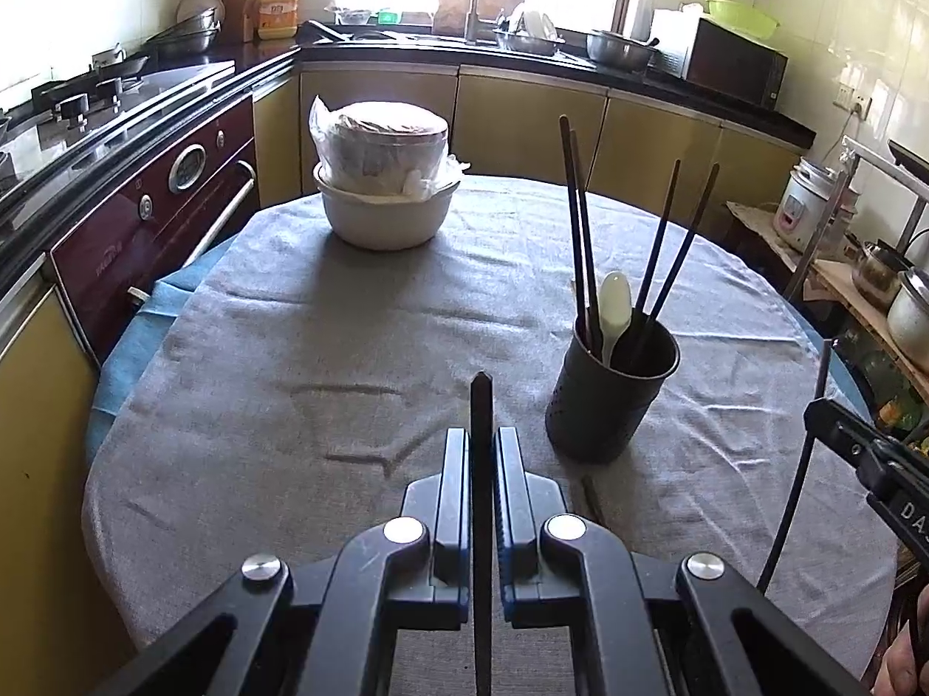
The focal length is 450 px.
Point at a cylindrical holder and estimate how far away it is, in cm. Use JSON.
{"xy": [594, 412], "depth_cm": 30.9}
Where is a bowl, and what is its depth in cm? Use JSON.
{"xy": [377, 223], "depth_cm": 49.9}
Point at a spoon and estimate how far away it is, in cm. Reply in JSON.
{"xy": [615, 289], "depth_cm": 33.1}
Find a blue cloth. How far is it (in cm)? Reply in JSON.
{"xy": [143, 336], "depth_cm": 36.8}
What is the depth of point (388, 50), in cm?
100.7
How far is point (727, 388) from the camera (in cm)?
43.1
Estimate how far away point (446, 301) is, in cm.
48.2
